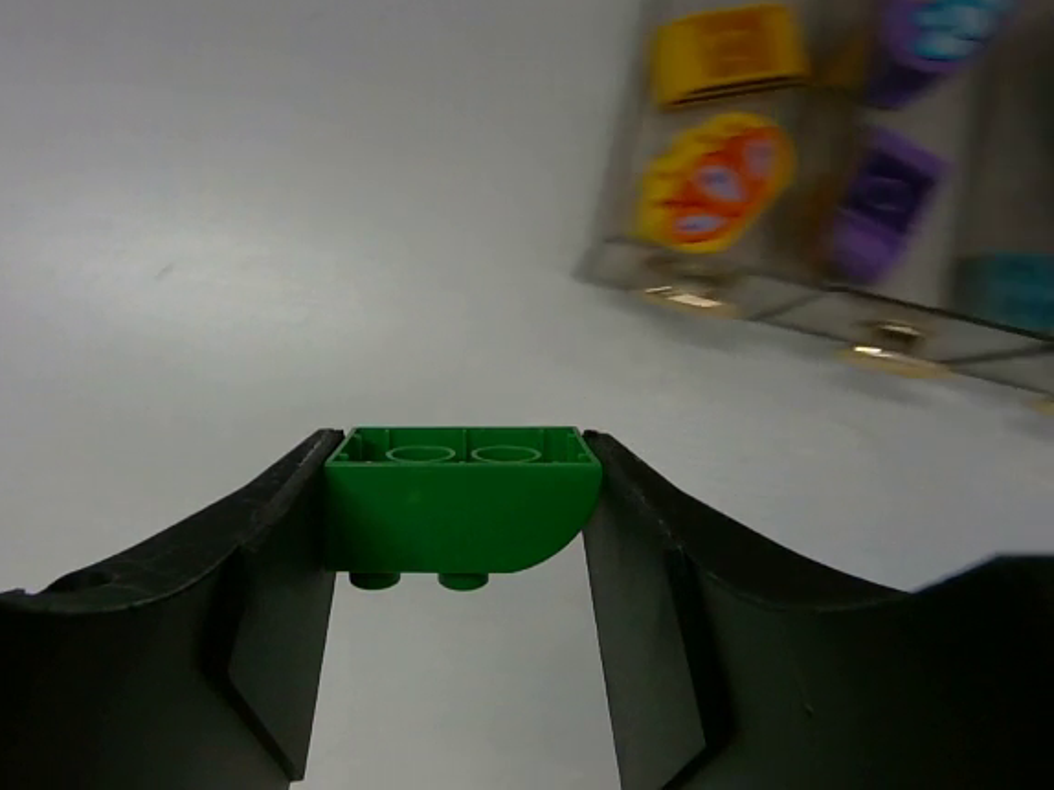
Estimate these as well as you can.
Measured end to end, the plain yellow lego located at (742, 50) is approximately 61 mm.
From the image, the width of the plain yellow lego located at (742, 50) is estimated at 35 mm.
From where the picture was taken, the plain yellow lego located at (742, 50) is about 298 mm away.
